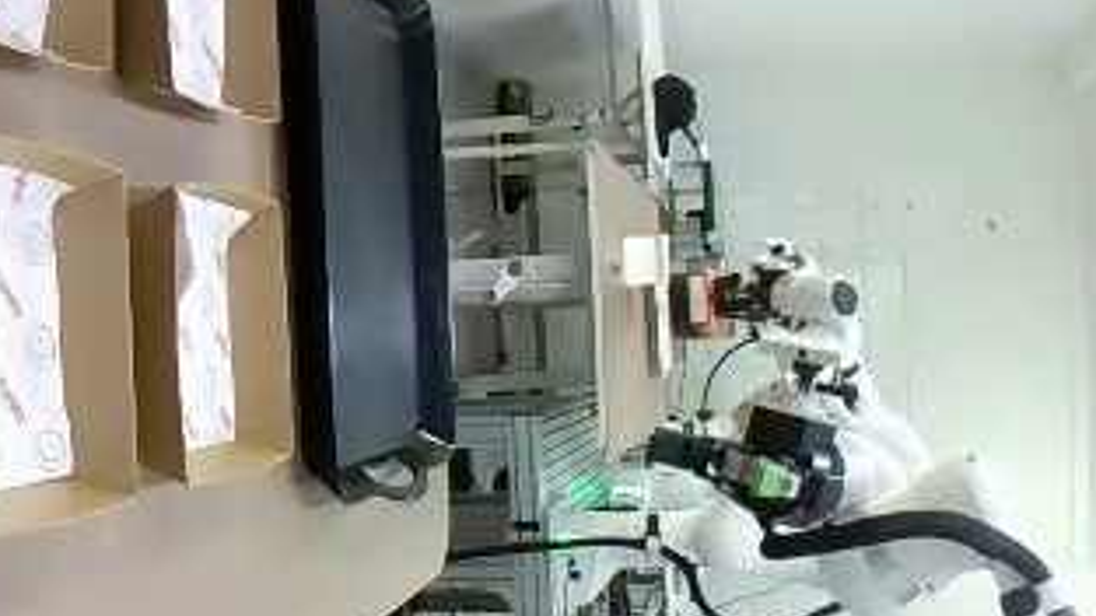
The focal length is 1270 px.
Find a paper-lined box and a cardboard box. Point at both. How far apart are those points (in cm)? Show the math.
Paper-lined box: pixel (8, 232), depth: about 50.0 cm
Cardboard box: pixel (96, 211), depth: about 54.3 cm
Offset across the image: about 3.1 cm
Depth offset = 54.3 - 50.0 = 4.3 cm
Distance = sqrt(offset across the image^2 + depth offset^2) = sqrt(3.1^2 + 4.3^2) = 5.3 cm
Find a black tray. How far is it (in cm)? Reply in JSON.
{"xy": [358, 82], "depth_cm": 90.0}
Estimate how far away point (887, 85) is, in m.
4.62
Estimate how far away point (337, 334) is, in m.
0.85
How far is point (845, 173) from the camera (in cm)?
470.6
